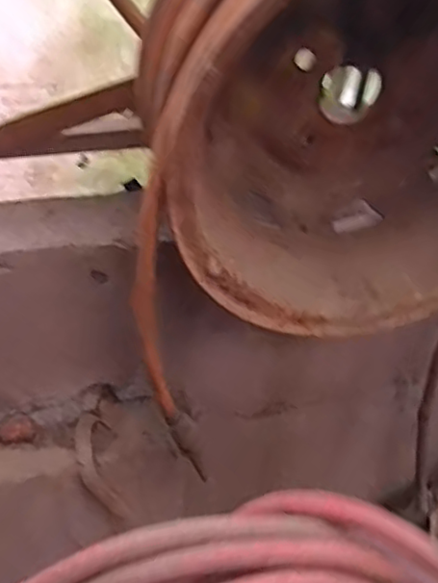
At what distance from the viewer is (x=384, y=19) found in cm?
49.3

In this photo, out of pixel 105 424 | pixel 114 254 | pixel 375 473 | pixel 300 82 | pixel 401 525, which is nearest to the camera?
pixel 401 525

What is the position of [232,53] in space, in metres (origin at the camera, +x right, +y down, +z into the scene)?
(0.008, -0.141, 0.372)

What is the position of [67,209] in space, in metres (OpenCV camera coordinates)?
(-0.155, -0.086, 0.677)

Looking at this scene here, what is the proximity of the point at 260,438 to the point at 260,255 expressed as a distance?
0.458 meters

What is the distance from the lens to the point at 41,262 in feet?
2.073

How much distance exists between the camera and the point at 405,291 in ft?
1.945

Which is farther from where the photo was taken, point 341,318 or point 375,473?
point 375,473

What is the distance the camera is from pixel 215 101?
53.4 cm

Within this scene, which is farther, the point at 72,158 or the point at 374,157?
the point at 72,158

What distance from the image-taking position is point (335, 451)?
103.1 centimetres

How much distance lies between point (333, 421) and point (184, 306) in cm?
39.4

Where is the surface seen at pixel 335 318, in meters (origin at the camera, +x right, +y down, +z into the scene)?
(0.106, 0.024, 0.588)

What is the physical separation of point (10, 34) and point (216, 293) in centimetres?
33.4

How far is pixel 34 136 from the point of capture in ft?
1.971

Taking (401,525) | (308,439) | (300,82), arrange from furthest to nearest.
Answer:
(308,439), (300,82), (401,525)

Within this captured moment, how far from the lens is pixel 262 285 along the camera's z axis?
55.8 centimetres

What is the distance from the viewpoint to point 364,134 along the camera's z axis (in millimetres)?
579

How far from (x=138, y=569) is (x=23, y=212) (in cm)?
44.2

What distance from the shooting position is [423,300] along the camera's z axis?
593mm

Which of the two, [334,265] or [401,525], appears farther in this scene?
[334,265]

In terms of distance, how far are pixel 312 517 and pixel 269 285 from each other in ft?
0.862

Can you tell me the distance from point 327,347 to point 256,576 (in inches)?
22.17
